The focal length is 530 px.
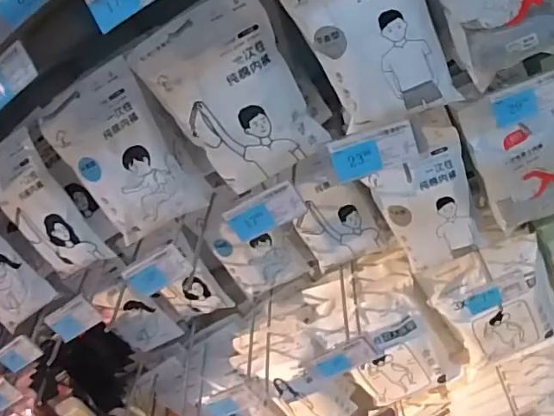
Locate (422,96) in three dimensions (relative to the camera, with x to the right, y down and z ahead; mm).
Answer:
(142, -114, 514)

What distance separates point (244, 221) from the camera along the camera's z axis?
536 millimetres

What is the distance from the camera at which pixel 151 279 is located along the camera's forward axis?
1.912ft

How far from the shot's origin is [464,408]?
0.922 meters

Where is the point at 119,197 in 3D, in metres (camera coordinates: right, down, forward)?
(-0.194, -0.014, 0.624)

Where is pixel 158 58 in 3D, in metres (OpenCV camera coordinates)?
(-0.134, -0.155, 0.543)

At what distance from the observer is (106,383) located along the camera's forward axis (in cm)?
94.7

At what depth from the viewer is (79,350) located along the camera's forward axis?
929mm

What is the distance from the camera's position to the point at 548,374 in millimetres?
886

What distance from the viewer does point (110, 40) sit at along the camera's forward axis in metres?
0.769

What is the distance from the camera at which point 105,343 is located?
0.939 metres

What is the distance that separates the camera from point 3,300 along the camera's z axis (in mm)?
680
